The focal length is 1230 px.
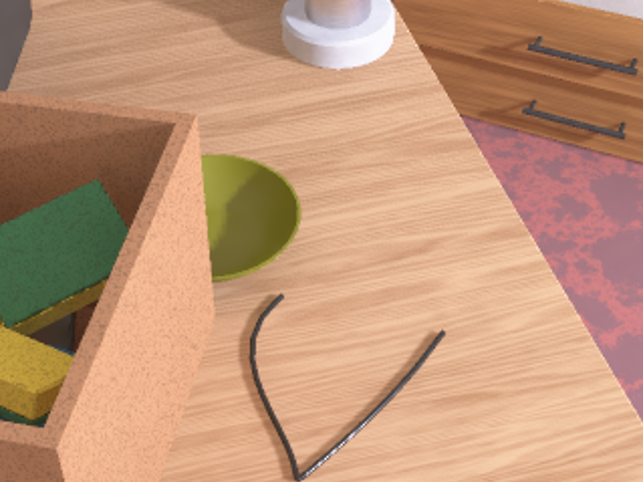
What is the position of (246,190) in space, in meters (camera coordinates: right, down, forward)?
(-0.069, -0.046, 1.131)

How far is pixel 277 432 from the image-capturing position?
3.130ft

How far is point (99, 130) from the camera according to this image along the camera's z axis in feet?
2.938

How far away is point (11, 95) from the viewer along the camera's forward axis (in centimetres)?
90.0

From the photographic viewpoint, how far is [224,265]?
1.077m

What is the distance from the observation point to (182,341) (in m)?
0.933

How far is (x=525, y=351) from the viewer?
1.013 metres

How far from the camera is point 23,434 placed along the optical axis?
2.235 feet

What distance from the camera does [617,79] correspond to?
1961 millimetres

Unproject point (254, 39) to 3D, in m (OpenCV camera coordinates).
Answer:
(-0.072, -0.218, 1.324)

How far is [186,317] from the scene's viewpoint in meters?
0.936
